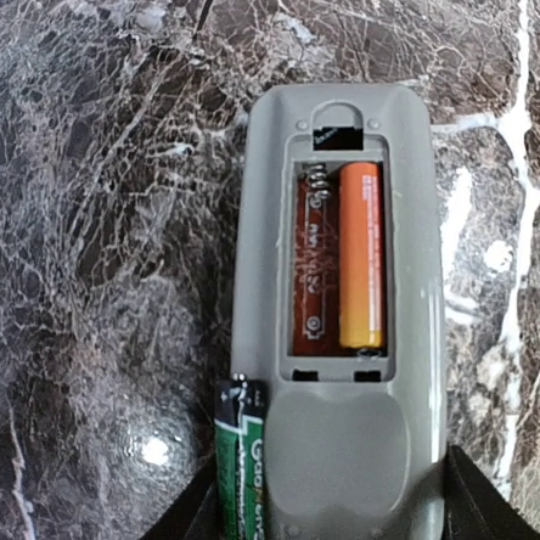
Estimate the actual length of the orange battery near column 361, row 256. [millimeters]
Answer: About 39 mm, I think.
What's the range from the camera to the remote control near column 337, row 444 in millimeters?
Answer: That's 75 mm.
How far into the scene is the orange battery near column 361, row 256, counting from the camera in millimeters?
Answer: Close to 83 mm.
